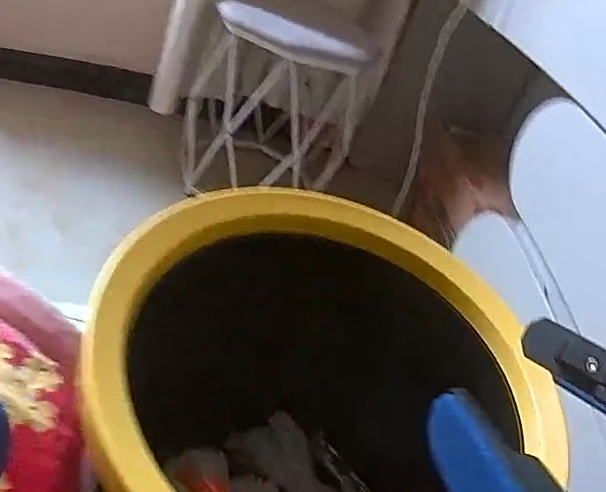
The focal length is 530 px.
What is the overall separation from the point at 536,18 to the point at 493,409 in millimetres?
623

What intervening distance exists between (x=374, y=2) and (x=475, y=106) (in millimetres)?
391

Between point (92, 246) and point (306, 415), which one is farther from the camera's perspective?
point (92, 246)

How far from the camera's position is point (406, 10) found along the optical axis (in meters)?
1.18

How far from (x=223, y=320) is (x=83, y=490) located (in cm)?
16.2

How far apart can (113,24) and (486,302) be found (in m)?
1.24

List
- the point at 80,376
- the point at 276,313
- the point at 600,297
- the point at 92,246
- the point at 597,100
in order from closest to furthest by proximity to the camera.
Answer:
the point at 80,376, the point at 276,313, the point at 600,297, the point at 597,100, the point at 92,246

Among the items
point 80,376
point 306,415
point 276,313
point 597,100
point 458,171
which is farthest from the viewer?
point 458,171

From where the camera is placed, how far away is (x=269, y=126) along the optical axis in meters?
1.38

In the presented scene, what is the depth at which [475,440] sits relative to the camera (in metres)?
0.10

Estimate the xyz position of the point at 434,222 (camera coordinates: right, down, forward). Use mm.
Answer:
(282, -50, 1103)

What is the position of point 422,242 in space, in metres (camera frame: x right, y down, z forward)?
(0.083, -0.003, 0.361)

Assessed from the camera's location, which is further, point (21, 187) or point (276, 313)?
point (21, 187)

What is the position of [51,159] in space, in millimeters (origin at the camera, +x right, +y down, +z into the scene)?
(-574, -206, 1109)

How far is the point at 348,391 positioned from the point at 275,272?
12.6 cm

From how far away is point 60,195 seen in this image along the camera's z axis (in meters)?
1.03

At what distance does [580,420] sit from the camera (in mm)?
481

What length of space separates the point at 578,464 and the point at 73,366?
488mm

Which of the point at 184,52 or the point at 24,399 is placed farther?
the point at 184,52

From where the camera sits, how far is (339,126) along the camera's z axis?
3.882 feet

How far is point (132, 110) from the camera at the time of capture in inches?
53.28

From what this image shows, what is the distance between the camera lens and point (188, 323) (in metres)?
0.32

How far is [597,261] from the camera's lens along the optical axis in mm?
522
